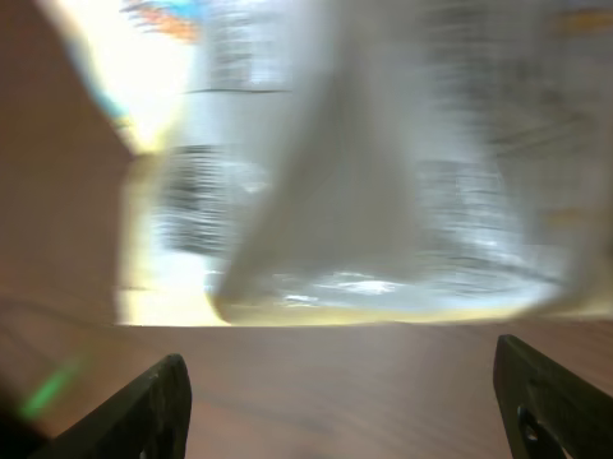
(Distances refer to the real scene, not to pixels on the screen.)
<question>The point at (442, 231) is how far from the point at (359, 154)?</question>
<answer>0.024 m</answer>
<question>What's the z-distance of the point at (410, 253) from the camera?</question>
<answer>0.087 m</answer>
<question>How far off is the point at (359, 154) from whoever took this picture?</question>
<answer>0.087 m</answer>
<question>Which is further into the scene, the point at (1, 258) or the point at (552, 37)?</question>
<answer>the point at (1, 258)</answer>
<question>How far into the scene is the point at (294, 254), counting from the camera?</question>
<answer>0.092 m</answer>
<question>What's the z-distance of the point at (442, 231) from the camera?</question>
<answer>0.085 m</answer>
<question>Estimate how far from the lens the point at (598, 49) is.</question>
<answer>0.082 m</answer>
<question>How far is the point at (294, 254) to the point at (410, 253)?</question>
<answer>0.025 m</answer>
